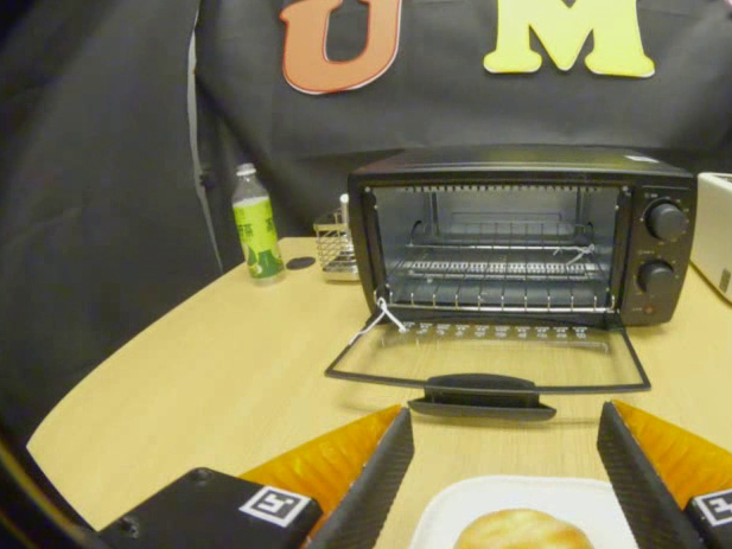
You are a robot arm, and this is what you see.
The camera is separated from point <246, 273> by 718 mm.
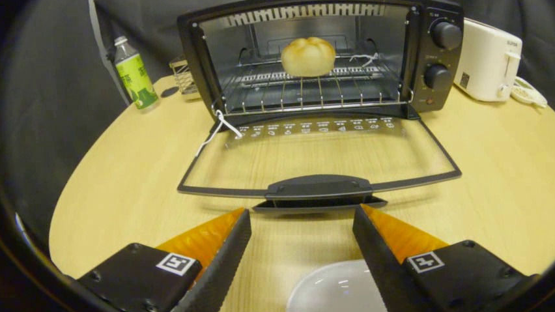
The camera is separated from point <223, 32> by 233 mm.
